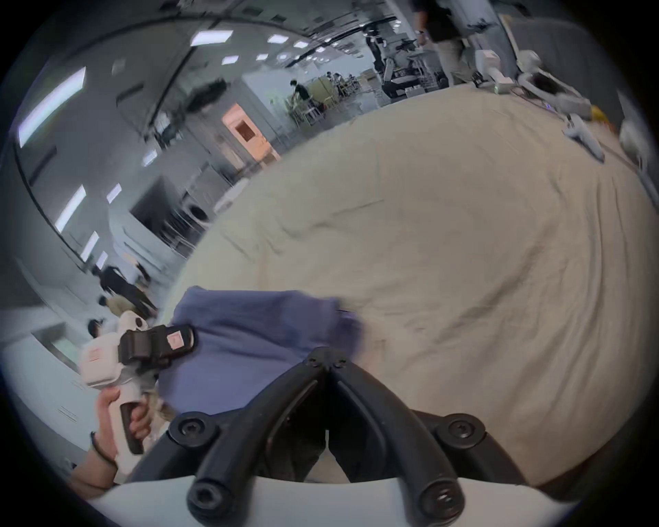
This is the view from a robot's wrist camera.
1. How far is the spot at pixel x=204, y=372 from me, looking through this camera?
about 15.8 centimetres
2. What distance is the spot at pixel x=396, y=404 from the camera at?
about 5.9 centimetres
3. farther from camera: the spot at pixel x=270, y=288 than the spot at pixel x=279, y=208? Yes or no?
no
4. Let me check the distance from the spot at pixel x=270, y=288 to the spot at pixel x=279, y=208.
about 29.8 centimetres
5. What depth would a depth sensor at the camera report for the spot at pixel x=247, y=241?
about 53.7 centimetres
